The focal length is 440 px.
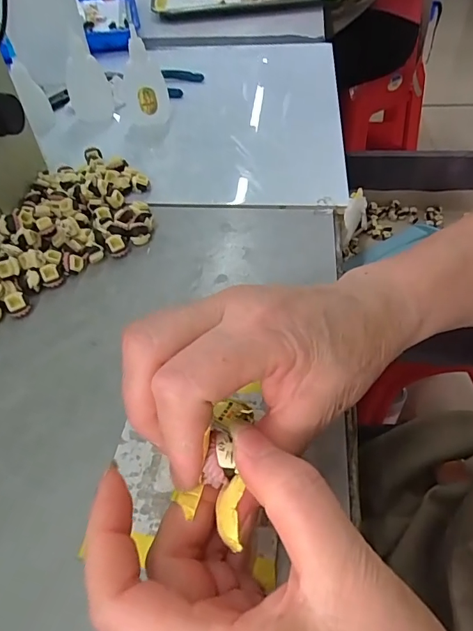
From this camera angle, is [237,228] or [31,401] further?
[237,228]

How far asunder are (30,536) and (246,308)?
16.1 centimetres

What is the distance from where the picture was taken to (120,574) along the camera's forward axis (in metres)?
0.136

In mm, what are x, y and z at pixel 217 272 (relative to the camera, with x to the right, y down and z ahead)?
(-14, -32, 329)

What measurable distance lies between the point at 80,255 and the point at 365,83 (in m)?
1.139

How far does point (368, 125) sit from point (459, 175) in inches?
28.88

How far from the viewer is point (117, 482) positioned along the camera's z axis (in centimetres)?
15.9

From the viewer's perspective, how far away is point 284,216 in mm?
367

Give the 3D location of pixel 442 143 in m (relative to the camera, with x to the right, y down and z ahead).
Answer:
(0.925, -0.772, 1.984)

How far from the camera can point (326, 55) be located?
0.575 m

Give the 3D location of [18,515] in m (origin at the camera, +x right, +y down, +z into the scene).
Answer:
(-0.110, 0.101, 0.220)

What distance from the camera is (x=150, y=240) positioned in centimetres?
35.4

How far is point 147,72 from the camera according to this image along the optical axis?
458 mm

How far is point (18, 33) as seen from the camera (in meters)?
0.557

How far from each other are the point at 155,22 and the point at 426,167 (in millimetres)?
524

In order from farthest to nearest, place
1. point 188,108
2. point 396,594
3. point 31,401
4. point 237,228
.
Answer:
point 188,108, point 237,228, point 31,401, point 396,594

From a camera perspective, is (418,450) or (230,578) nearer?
(230,578)

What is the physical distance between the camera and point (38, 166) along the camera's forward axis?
1.335ft

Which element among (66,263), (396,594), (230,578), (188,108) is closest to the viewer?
(396,594)

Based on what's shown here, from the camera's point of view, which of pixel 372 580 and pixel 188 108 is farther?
pixel 188 108

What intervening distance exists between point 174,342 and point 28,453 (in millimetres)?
139

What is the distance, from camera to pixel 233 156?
0.438m

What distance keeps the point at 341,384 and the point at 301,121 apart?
19.95 inches
